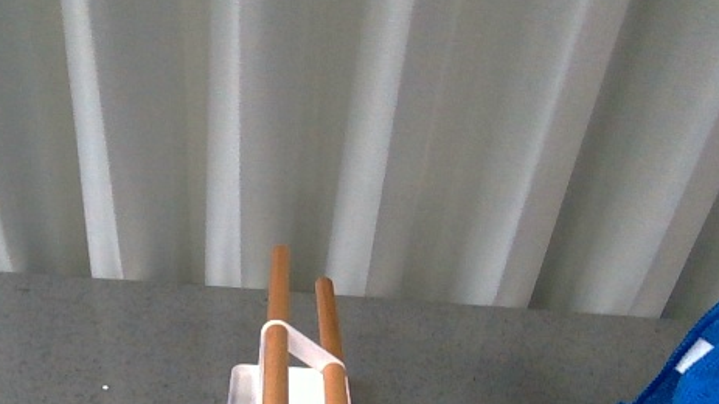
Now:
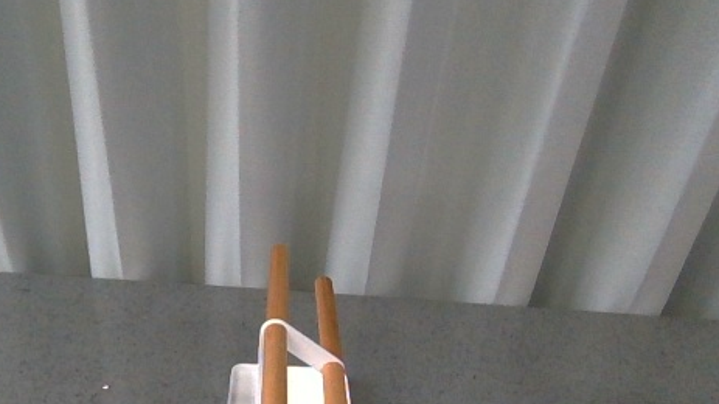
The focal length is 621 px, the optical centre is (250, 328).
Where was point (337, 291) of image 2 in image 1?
[338, 292]
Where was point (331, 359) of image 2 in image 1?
[332, 360]
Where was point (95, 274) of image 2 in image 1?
[95, 274]
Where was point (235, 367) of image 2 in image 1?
[235, 368]
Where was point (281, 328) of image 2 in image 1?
[283, 329]
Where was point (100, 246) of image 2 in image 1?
[100, 246]
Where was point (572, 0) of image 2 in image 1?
[573, 3]
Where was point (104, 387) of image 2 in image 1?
[104, 388]
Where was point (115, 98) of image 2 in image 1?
[116, 98]
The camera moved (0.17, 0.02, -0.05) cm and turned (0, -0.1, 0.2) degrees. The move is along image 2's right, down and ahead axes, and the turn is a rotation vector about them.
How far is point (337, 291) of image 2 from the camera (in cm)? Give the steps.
Same point in image 1: (338, 292)
Lens distortion: small
Without the rotation = (338, 292) rotated by (0, 0.1, -0.2) degrees = (339, 292)
Parallax in x = 339 - 337 = 2 px, too small to triangulate
Depth ≈ 75.1 cm
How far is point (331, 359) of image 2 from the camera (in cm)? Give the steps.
Same point in image 1: (332, 360)
Lens distortion: small
Without the rotation = (332, 360) rotated by (0, 0.1, -0.2) degrees = (333, 360)
Parallax in x = 333 - 331 = 2 px, too small to triangulate
Depth ≈ 40.9 cm
